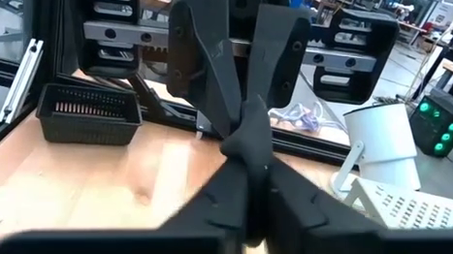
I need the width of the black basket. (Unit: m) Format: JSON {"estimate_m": 0.156}
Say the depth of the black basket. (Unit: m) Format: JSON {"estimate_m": 0.594}
